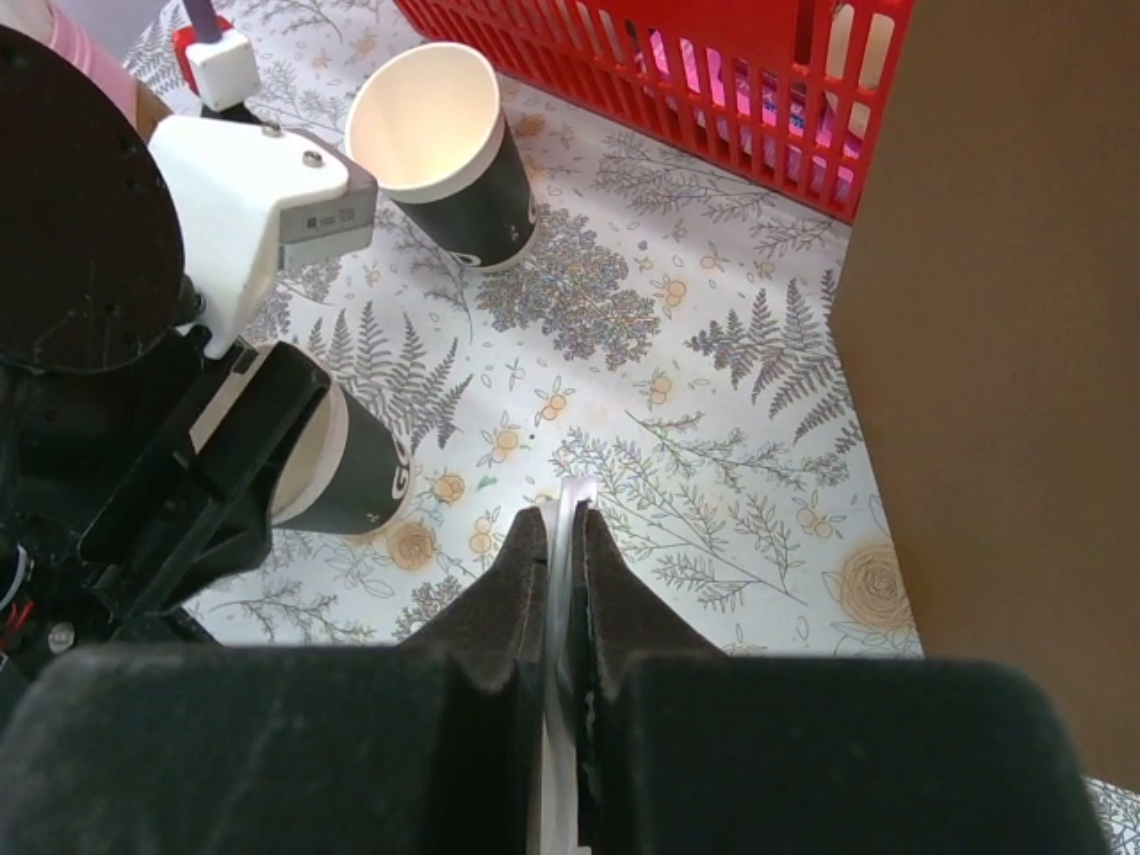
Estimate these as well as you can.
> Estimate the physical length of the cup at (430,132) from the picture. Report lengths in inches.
4.7 in
